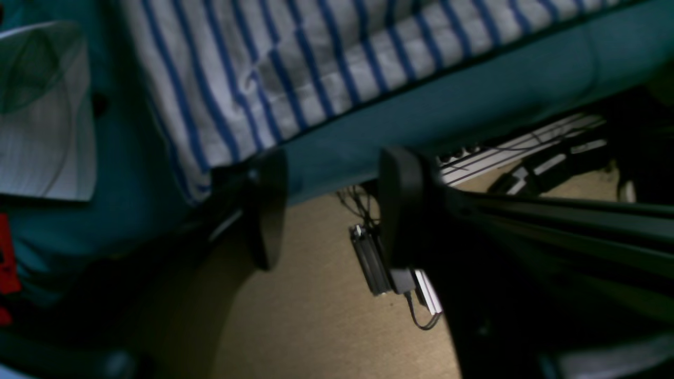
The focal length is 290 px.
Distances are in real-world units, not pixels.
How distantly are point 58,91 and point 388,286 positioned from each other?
0.887 meters

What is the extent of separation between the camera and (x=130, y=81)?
0.596ft

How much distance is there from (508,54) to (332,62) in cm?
10.9

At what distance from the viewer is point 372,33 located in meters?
0.173

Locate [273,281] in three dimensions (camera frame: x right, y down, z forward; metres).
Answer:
(-0.235, 0.300, 0.966)

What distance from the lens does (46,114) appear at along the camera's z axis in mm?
182

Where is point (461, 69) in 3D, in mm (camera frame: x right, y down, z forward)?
(73, -76, 176)

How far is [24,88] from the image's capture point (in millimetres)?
181

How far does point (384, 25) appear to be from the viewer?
17.2 cm

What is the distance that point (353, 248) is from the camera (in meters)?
0.954

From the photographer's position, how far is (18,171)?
18.3 centimetres

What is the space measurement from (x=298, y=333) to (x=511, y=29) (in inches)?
39.94

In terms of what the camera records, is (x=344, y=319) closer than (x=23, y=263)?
No

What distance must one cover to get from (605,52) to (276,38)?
0.203m

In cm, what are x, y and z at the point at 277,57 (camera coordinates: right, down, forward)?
(-3.9, -8.1, 17.0)

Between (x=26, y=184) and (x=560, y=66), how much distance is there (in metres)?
0.349

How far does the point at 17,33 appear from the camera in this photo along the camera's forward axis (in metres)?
0.170

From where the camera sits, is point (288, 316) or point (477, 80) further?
point (288, 316)

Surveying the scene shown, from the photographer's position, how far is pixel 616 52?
0.175 m

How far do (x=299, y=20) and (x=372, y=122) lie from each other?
0.075 metres

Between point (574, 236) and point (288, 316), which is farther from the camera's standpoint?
point (288, 316)
